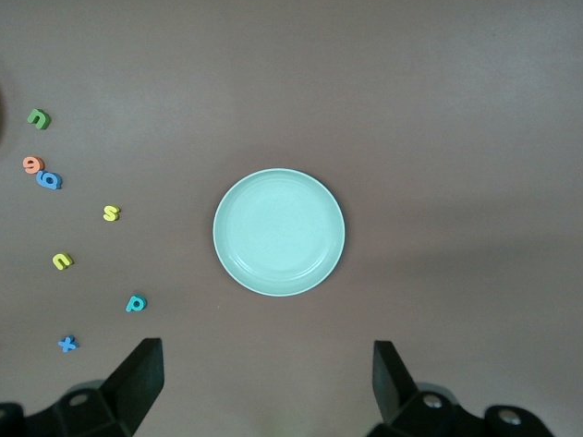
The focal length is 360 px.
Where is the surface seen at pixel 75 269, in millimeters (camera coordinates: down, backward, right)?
(84, -588, -356)

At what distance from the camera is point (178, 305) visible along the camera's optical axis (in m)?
0.596

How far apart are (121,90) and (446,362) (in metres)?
0.678

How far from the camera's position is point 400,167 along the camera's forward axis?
1.762ft

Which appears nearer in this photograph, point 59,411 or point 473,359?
point 59,411

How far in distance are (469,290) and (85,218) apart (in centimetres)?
62.8

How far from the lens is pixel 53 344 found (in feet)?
2.030

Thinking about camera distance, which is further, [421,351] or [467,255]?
[421,351]

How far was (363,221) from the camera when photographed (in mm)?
556

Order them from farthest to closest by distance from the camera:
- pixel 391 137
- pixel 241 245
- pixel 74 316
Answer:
pixel 74 316, pixel 241 245, pixel 391 137

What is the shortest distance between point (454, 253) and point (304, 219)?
24.4 cm

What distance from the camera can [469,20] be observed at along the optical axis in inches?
19.40

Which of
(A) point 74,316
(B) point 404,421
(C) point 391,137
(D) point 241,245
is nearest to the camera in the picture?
(B) point 404,421

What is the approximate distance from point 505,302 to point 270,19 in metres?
0.569

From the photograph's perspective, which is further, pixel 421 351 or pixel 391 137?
pixel 421 351

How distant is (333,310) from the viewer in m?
0.588

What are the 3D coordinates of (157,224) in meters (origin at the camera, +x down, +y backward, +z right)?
(0.010, -0.568, -0.212)

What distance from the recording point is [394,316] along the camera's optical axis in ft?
1.923

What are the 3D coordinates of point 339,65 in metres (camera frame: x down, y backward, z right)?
(-0.220, -0.510, 0.069)

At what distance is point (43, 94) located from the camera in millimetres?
533

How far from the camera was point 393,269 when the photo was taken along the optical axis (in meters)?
0.570

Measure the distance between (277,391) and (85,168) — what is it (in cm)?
48.6

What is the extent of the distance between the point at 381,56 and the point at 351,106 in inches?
3.14
